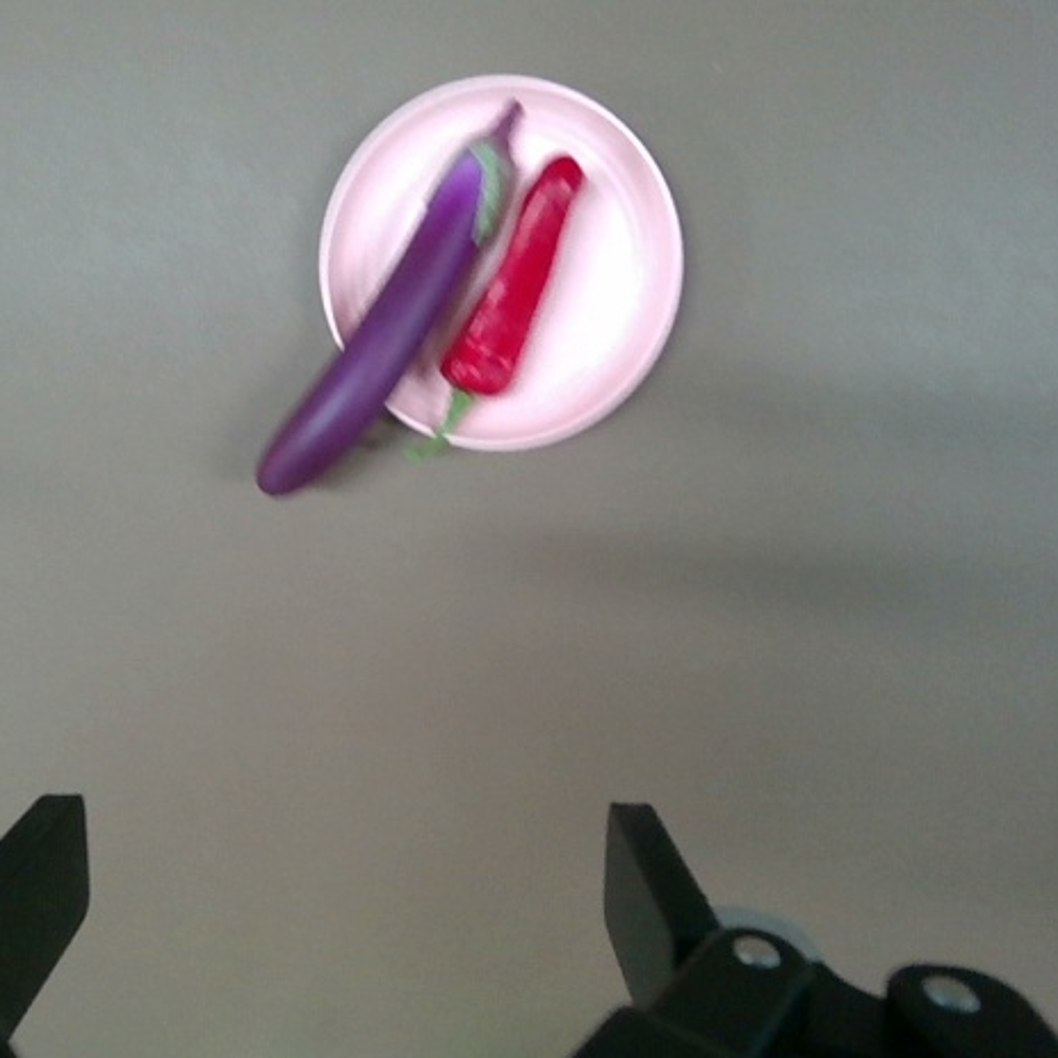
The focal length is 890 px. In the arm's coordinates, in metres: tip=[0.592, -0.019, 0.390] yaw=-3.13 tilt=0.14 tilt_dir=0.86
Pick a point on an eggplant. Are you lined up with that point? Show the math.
Eggplant: at (354, 386)
Going straight down, the gripper lands at: (448, 496)
Error right in the picture ≈ -0.046 m
Error up in the picture ≈ 0.072 m
Picture right, in the arm's axes = (cos(yaw), sin(yaw)) = (cos(-3.13), sin(-3.13)) = (-1.000, -0.012)
Picture up, in the arm's axes = (-sin(yaw), cos(yaw)) = (0.012, -1.000)
Move = error right × picture right + error up × picture up = -0.046 × (-1.000, -0.012) + 0.072 × (0.012, -1.000) = (0.047, -0.071) m
Target = tip + move = (0.592, -0.019) + (0.047, -0.071) = (0.639, -0.090) m
Distance to move = √(0.047² + (-0.071)²) = 0.085 m
Lined up (within 0.02 m)? 0.085 ≥ 0.02, so no
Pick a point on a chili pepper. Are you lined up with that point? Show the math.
Chili pepper: at (479, 363)
Going straight down, the gripper lands at: (448, 496)
Error right in the picture ≈ 0.020 m
Error up in the picture ≈ 0.082 m
Picture right, in the arm's axes = (cos(yaw), sin(yaw)) = (cos(-3.13), sin(-3.13)) = (-1.000, -0.012)
Picture up, in the arm's axes = (-sin(yaw), cos(yaw)) = (0.012, -1.000)
Move = error right × picture right + error up × picture up = 0.020 × (-1.000, -0.012) + 0.082 × (0.012, -1.000) = (-0.019, -0.082) m
Target = tip + move = (0.592, -0.019) + (-0.019, -0.082) = (0.573, -0.101) m
Distance to move = √((-0.019)² + (-0.082)²) = 0.084 m
Lined up (within 0.02 m)? 0.084 ≥ 0.02, so no
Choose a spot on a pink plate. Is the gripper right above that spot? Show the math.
Pink plate: at (607, 315)
Going straight down, the gripper lands at: (448, 496)
Error right in the picture ≈ 0.093 m
Error up in the picture ≈ 0.107 m
Picture right, in the arm's axes = (cos(yaw), sin(yaw)) = (cos(-3.13), sin(-3.13)) = (-1.000, -0.012)
Picture up, in the arm's axes = (-sin(yaw), cos(yaw)) = (0.012, -1.000)
Move = error right × picture right + error up × picture up = 0.093 × (-1.000, -0.012) + 0.107 × (0.012, -1.000) = (-0.092, -0.108) m
Target = tip + move = (0.592, -0.019) + (-0.092, -0.108) = (0.500, -0.127) m
Distance to move = √((-0.092)² + (-0.108)²) = 0.142 m
Lined up (within 0.02 m)? 0.142 ≥ 0.02, so no
